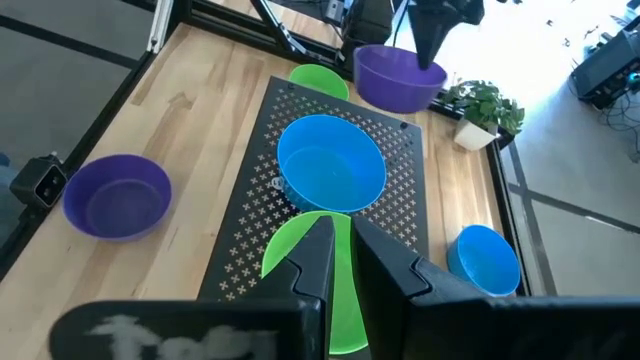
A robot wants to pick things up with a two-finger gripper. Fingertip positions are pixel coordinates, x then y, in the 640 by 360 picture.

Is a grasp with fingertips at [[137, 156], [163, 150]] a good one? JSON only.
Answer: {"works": false, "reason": "misses"}

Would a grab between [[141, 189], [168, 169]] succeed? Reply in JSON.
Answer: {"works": true}

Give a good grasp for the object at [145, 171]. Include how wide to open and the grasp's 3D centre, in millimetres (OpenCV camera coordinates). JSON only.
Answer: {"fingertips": [[153, 196], [179, 188]], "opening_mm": 35, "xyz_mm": [-214, 19, 455]}

